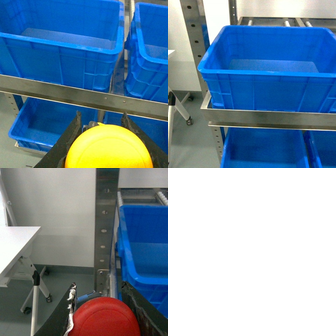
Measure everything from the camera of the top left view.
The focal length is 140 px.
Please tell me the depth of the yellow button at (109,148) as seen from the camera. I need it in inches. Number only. 2.5
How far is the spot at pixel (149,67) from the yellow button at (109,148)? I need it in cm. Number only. 29.7
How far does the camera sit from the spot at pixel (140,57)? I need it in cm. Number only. 31.8
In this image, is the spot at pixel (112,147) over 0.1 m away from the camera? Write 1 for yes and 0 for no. 0
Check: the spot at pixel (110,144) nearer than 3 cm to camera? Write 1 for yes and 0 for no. 0
